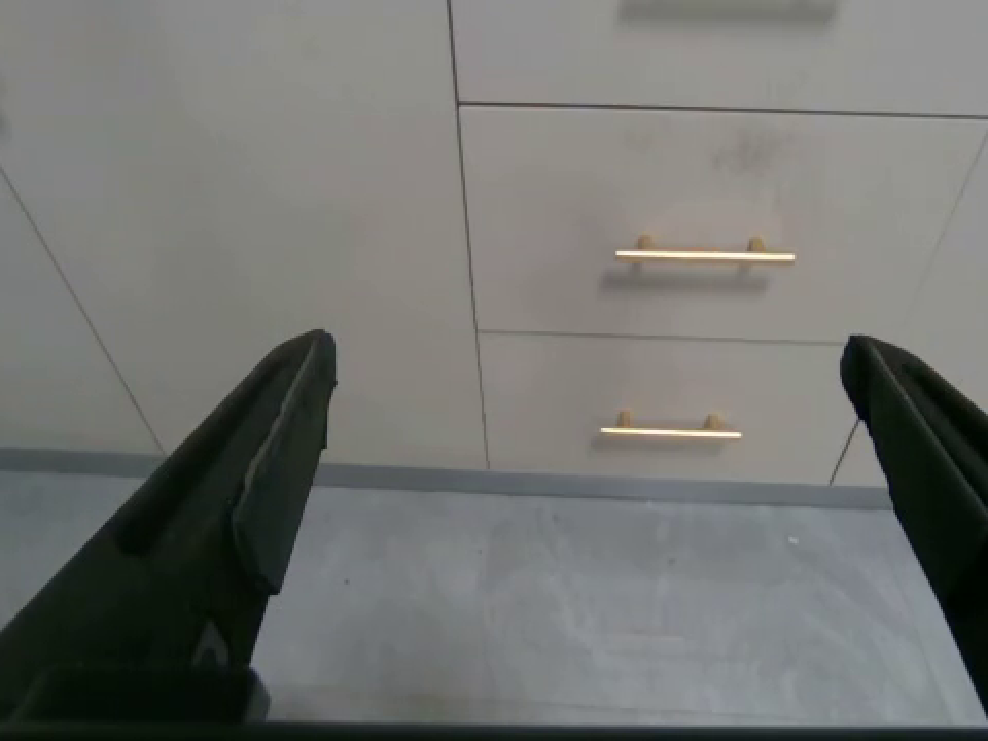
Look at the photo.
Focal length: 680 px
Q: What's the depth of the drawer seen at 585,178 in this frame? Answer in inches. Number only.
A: 22
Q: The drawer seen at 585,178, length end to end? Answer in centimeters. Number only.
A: 39
